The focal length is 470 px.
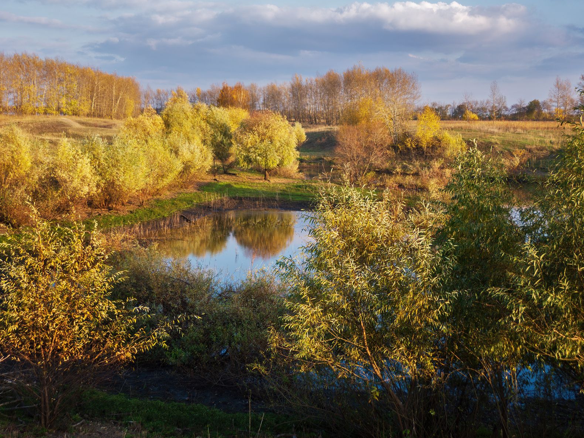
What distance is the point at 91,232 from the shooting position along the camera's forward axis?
419 inches

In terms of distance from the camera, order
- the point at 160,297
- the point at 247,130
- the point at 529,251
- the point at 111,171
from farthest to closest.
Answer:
the point at 247,130 → the point at 111,171 → the point at 160,297 → the point at 529,251

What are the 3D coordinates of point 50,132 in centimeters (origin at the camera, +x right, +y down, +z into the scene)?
(-3058, -1095, 5950)

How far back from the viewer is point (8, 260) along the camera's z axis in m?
19.7

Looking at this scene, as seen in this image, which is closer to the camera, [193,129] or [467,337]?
[467,337]

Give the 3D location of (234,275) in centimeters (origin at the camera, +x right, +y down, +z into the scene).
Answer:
(-242, 238, 1976)

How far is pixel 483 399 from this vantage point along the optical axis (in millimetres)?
8942

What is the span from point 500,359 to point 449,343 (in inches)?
35.1

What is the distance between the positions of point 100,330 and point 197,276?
565 cm

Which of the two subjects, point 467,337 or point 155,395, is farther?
point 155,395

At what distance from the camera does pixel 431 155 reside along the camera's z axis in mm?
53030

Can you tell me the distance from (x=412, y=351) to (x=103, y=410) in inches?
264

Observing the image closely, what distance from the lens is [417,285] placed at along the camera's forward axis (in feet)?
26.8

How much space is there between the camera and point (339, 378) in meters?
9.01

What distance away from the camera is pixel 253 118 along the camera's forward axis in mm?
47707

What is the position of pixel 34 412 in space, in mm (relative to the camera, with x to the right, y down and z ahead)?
(-5187, 3894, 9551)

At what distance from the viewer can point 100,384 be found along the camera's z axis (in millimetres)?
11551

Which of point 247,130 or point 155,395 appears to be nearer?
point 155,395

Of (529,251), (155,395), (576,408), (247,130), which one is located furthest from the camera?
(247,130)

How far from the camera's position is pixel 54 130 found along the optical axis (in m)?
61.3

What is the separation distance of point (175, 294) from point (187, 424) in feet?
17.7

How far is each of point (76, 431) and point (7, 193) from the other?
1784 centimetres

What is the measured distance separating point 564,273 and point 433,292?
6.80 ft
